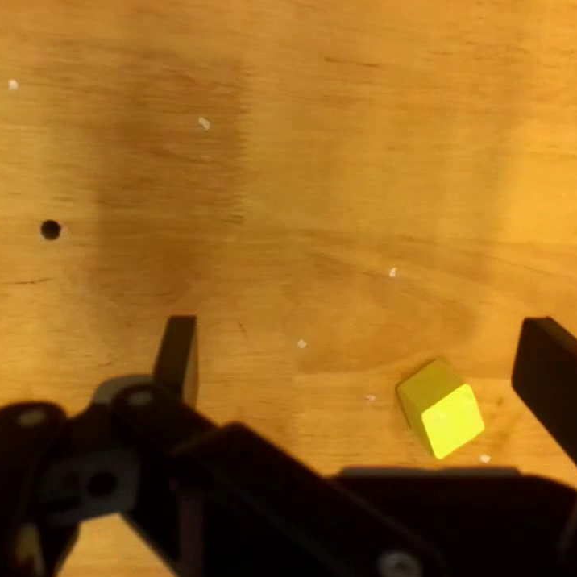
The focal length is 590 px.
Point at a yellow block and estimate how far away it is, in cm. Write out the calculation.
Pixel: (437, 397)
Edge pixels: (416, 373), (466, 443)
Size in pixels = sqrt((466 - 416)^2 + (443 - 373)^2) = 86 px
Real size ≈ 4.3 cm
Depth = focal length * real size / size in pixels = 590 * 4.3 / 86 = 29.5 cm
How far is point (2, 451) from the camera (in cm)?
9.7
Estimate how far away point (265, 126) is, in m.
0.278
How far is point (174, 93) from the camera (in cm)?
26.9
